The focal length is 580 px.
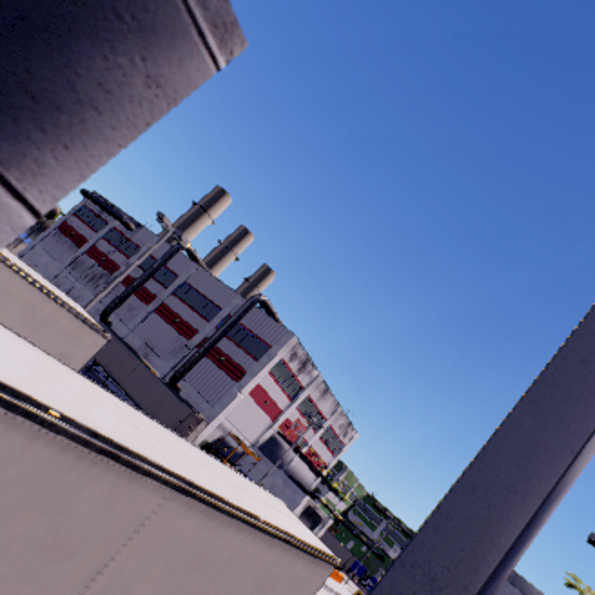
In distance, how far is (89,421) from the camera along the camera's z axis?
7535mm

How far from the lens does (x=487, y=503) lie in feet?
4.04

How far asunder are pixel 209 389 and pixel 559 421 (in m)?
55.3

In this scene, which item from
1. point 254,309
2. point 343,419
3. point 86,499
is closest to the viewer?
point 86,499

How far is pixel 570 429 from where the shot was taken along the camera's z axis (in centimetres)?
126

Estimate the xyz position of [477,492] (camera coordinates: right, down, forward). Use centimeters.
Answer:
(41, 44, 125)

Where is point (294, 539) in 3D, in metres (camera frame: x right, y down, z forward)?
(-0.01, 5.19, 12.30)

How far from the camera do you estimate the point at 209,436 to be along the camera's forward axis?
177 feet

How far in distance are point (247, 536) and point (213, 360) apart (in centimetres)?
4694

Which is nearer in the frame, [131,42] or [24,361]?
[131,42]

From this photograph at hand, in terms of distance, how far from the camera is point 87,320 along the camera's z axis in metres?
21.0

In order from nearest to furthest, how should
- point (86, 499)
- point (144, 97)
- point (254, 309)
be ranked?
point (144, 97), point (86, 499), point (254, 309)

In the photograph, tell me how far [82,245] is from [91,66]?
78.9m

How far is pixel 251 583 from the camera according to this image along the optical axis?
11.7 m

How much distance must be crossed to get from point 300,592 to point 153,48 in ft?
49.3

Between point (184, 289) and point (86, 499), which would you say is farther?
point (184, 289)

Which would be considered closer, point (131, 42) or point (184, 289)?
point (131, 42)

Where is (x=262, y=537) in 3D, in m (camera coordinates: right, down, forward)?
(-0.64, 4.67, 11.20)

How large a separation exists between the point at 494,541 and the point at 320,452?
232 feet

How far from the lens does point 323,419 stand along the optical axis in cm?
6672

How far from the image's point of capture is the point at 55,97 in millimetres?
474

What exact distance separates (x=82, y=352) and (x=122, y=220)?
54242mm

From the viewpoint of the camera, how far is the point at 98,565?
834 centimetres
